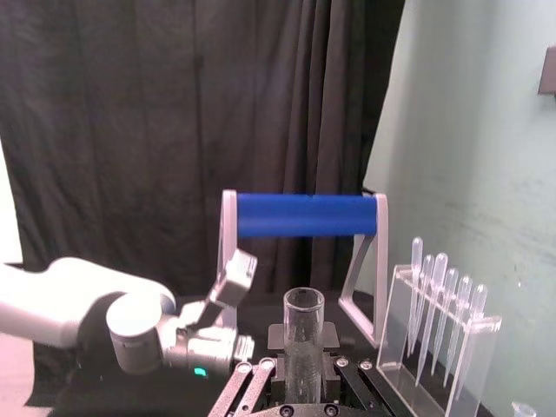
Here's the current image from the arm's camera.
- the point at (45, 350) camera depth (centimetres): 148.1
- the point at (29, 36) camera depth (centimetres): 121.8
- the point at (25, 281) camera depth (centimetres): 43.9
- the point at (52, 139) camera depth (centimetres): 131.7
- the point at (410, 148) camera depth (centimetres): 116.7
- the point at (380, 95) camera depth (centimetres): 113.6
